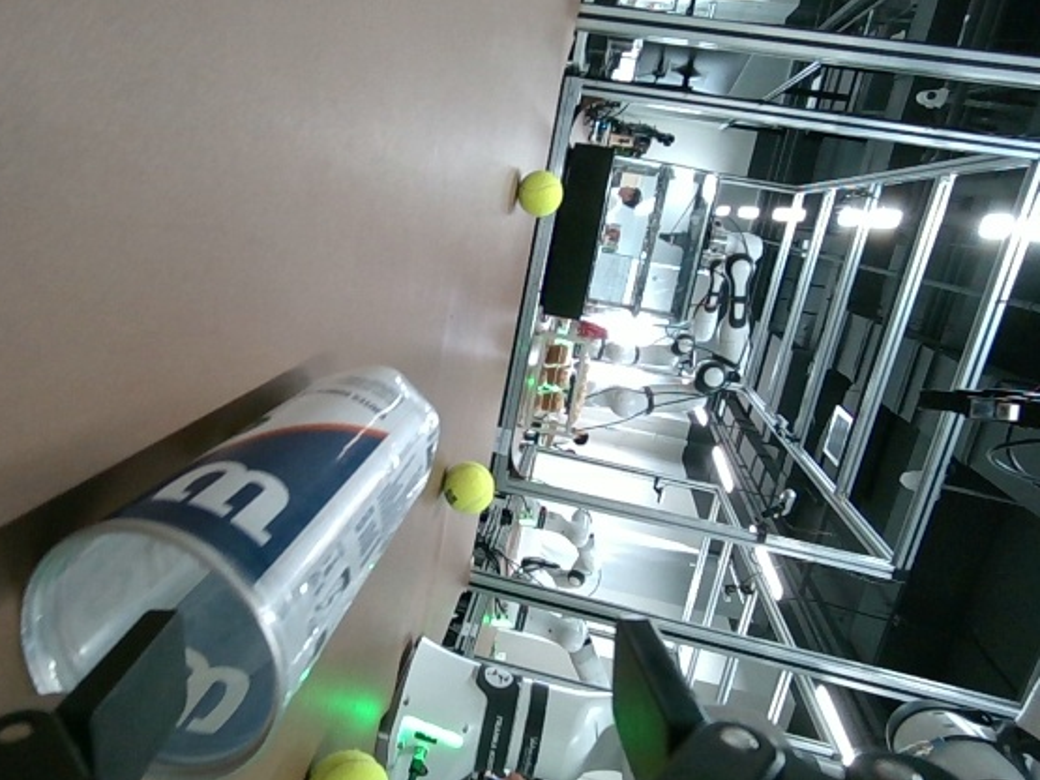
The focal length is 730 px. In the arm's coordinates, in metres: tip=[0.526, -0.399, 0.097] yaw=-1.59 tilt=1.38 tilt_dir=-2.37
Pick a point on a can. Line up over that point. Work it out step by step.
Can: pixel (263, 539)
Where the gripper would land: (5, 554)
Gap right in the picture ~ 0.026 m
Gap up in the picture ~ -0.013 m, after correcting for the viewing angle (in raw pixels, the point is above the landing spot)
Picture right, in the arm's axes = (cos(yaw), sin(yaw)) = (cos(-1.59), sin(-1.59)) = (-0.019, -1.000)
Picture up, in the arm's axes = (-sin(yaw), cos(yaw)) = (1.000, -0.019)
Move = gap right * picture right + gap up * picture up = 0.026 * (-0.019, -1.000) + (-0.013) * (1.000, -0.019) = (-0.013, -0.026) m
Goal = tip + move = (0.526, -0.399) + (-0.013, -0.026) = (0.513, -0.425) m
Length of the move = sqrt((-0.013)**2 + (-0.026)**2) = 0.029 m
Lined up already (within 0.02 m)? 0.029 >= 0.02, so no
